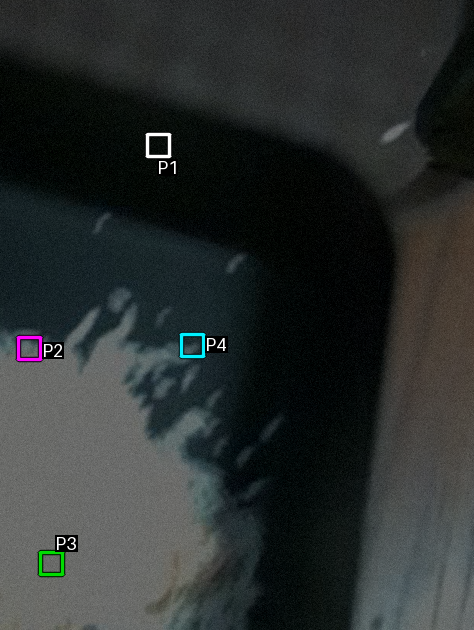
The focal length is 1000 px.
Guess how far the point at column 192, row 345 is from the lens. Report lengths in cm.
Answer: 25.9
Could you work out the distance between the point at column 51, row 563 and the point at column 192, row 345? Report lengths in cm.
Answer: 6.8
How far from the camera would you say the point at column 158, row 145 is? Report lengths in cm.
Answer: 25.4
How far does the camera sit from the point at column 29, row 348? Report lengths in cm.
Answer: 24.4
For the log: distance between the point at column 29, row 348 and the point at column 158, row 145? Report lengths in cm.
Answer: 5.7
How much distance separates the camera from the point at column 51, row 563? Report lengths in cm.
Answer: 22.4
